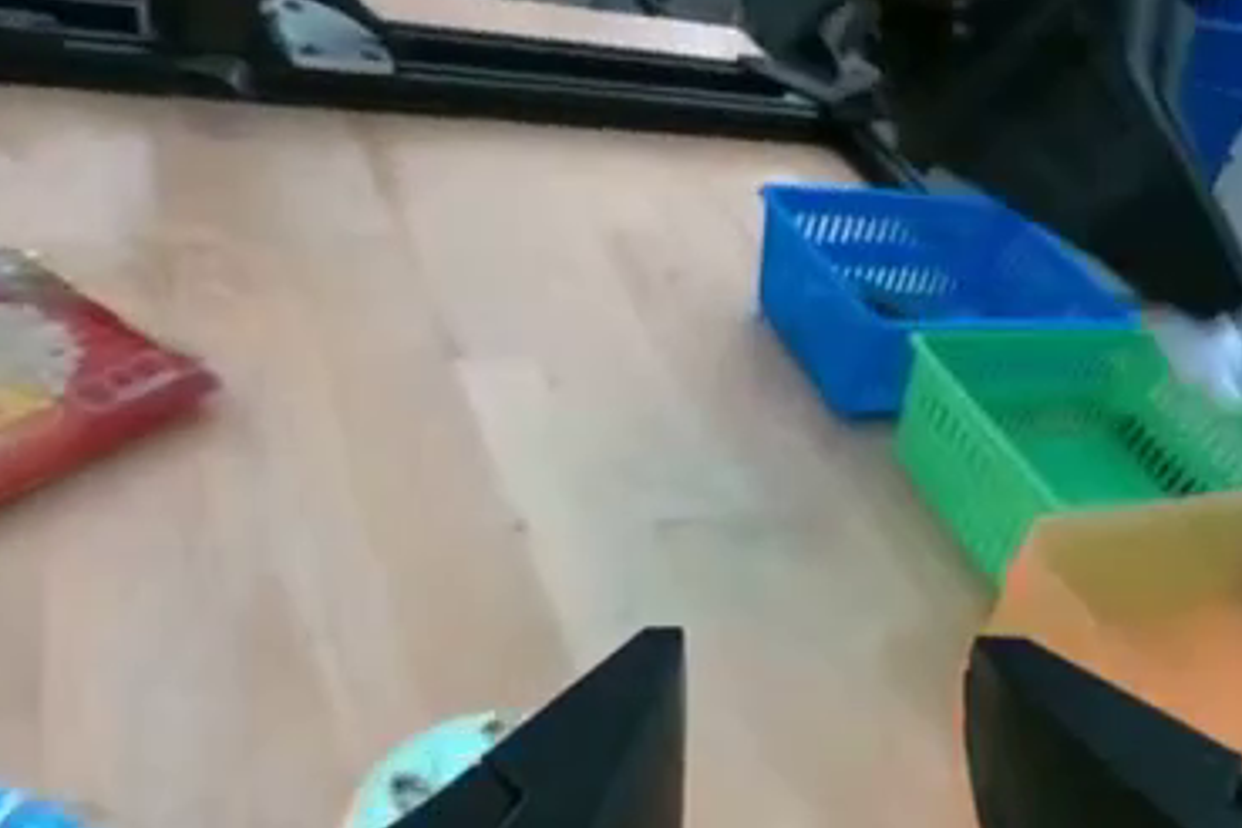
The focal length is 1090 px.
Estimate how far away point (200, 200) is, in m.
0.46
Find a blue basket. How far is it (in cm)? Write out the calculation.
Location: (886, 260)
Edges: (762, 301), (1122, 301)
Apparent size = 1122 - 762 = 360 px
True size: about 16.6 cm
Depth = focal length * true size / apparent size = 1090 * 16.6 / 360 = 50.3 cm
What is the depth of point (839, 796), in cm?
32.3
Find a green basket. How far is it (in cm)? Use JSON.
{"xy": [1051, 422], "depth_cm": 49.9}
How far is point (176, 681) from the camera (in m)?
0.29
